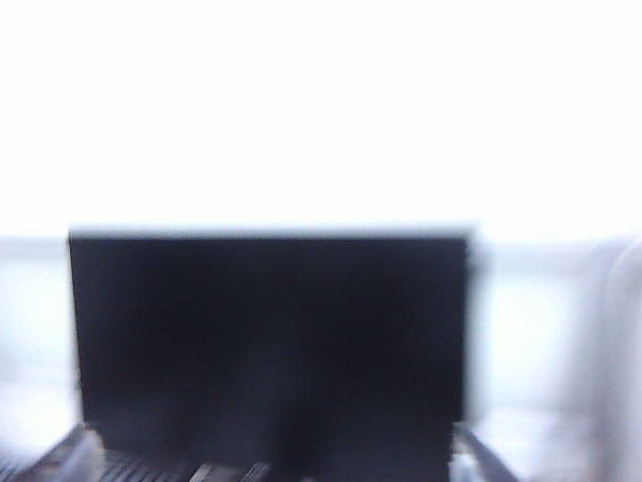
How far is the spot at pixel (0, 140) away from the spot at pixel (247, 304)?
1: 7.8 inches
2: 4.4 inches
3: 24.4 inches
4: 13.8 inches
3
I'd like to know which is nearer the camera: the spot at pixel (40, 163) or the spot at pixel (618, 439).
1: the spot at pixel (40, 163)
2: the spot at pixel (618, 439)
2
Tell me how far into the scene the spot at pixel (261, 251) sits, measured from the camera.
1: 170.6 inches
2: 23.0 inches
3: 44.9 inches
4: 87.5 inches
2
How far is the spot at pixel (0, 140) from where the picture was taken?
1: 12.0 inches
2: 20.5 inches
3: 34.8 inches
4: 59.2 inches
3
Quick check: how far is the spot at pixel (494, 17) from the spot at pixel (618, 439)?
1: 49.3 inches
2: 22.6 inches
2
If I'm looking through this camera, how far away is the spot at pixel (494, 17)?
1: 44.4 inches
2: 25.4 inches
2
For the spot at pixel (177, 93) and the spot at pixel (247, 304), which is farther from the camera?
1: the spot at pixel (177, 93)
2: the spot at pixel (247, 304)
1
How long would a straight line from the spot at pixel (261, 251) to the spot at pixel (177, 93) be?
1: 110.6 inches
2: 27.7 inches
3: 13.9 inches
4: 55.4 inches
3
